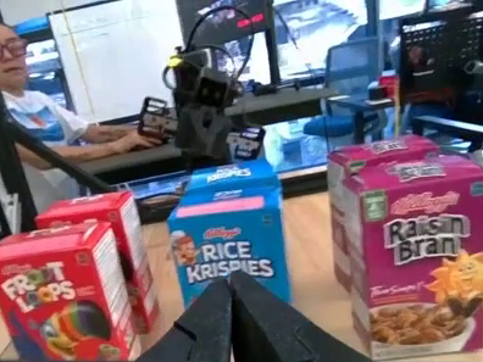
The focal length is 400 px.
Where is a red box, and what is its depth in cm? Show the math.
Pixel: (53, 269)
Opposite edges: (2, 314), (123, 285)
Size in pixels = sqrt((123 - 2)^2 + (314 - 285)^2) = 124 px
Actual size ≈ 8.0 cm
Distance = focal length * actual size / size in pixels = 400 * 8.0 / 124 = 25.8 cm
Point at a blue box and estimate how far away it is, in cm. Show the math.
Pixel: (226, 226)
Opposite edges: (173, 254), (283, 243)
Size in pixels = sqrt((283 - 173)^2 + (254 - 243)^2) = 111 px
Actual size ≈ 7.0 cm
Distance = focal length * actual size / size in pixels = 400 * 7.0 / 111 = 25.2 cm
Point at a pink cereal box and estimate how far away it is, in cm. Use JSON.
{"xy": [416, 201], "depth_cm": 23.2}
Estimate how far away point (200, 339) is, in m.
0.07
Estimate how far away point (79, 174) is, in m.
0.76
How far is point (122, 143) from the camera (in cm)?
123.7
